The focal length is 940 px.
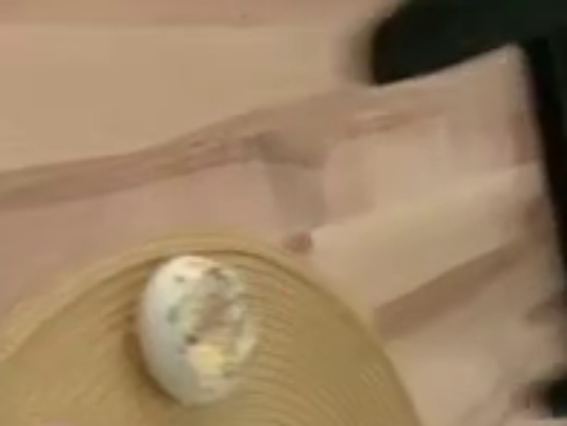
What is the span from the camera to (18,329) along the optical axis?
0.26 m

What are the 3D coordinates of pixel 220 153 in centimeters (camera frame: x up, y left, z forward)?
(2.2, 2.5, 36.4)

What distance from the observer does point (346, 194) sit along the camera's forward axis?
444mm

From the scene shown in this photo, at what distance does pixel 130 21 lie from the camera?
0.33m

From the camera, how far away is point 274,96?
406 mm

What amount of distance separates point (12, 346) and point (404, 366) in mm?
252

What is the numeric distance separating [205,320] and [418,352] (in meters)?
0.20

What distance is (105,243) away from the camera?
0.30 metres

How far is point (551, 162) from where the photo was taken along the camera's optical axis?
2.272 feet

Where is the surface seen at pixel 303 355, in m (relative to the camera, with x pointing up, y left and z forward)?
(-0.058, -0.007, 0.387)

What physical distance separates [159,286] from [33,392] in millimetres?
58

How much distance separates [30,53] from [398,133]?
0.25 metres

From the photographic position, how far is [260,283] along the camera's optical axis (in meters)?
0.37

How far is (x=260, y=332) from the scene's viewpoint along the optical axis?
363mm

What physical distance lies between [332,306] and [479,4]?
289 mm

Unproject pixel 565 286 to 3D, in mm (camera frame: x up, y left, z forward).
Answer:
(-53, -189, 686)

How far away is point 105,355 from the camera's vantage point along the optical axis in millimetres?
288

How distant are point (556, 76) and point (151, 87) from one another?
0.42 m
